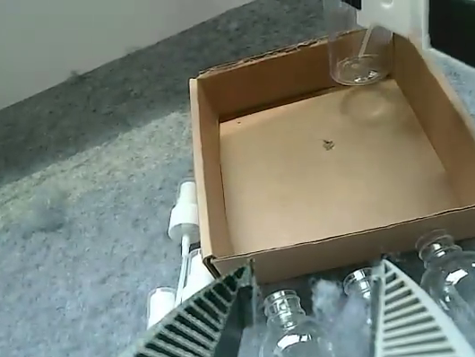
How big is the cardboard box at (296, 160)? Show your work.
True size ≈ 15.2 cm
Edge pixels: (198, 182), (472, 121)
Size in the image = √((472 − 198)² + (182 − 121)²) = 281 px
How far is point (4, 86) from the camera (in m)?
0.382
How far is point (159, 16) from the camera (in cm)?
38.6
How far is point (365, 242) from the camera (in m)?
0.204
